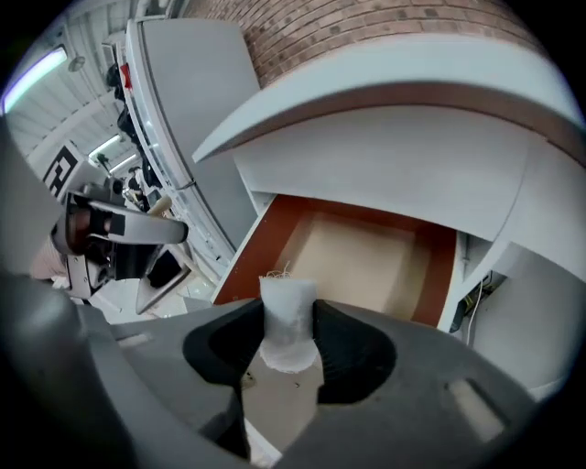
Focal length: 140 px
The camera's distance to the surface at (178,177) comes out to 42.0 centimetres.
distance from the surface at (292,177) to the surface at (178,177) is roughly 52.0 centimetres
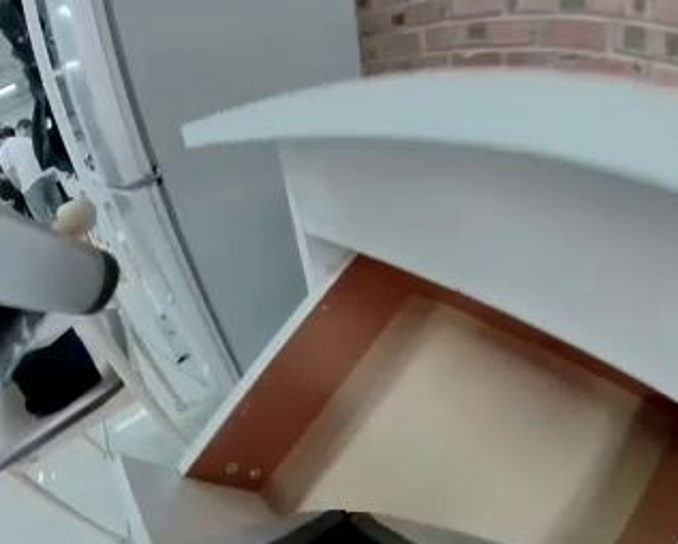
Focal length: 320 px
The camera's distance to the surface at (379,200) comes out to 17.8 centimetres.
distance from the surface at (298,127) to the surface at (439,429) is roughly 25.2 centimetres
